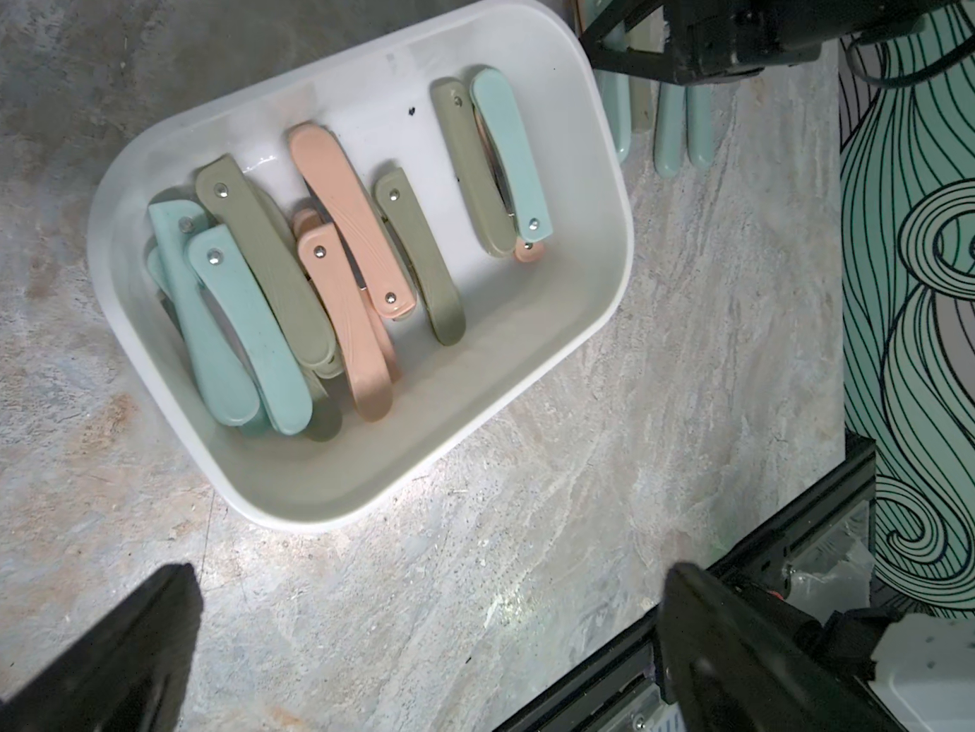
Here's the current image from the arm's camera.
Robot, how far forward along the gripper's pointing direction is the white storage box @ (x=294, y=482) from your fingertips? No need to be exact.
About 10 cm
I need to center on the white storage box. Shift left or right?
Left
